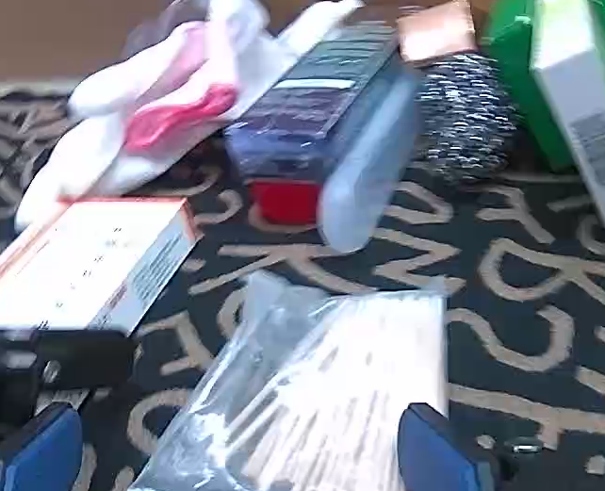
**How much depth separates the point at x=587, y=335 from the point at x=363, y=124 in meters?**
0.074

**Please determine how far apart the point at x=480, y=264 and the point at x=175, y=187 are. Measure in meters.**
0.152

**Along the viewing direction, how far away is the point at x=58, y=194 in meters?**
0.290

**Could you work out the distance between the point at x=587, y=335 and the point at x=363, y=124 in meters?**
0.122

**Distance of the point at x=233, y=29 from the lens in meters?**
0.308

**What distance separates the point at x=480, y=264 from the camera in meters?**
0.237

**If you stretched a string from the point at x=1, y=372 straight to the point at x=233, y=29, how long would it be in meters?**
0.205

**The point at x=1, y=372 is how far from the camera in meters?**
0.152

